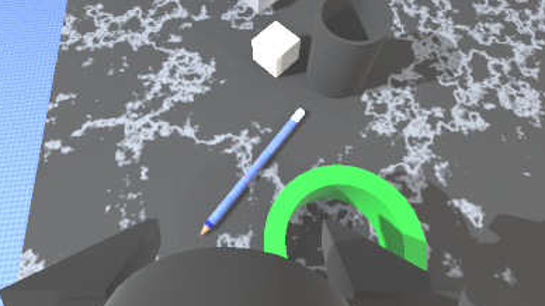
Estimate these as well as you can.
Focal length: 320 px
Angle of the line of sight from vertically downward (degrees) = 20
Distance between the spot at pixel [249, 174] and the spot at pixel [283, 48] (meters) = 0.12
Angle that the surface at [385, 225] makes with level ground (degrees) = 90
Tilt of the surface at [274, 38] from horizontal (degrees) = 0
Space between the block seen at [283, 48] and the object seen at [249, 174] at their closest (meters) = 0.04
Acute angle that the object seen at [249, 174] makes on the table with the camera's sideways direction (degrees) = 53
